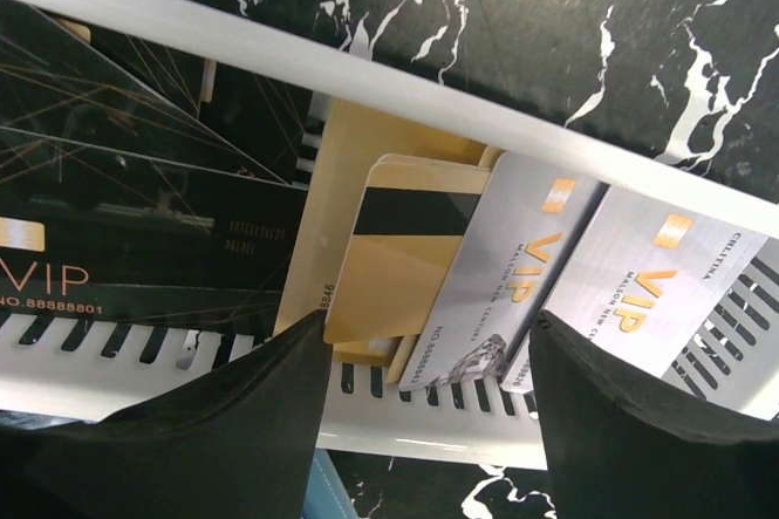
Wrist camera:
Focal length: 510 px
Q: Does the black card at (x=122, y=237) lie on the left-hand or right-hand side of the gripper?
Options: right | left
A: left
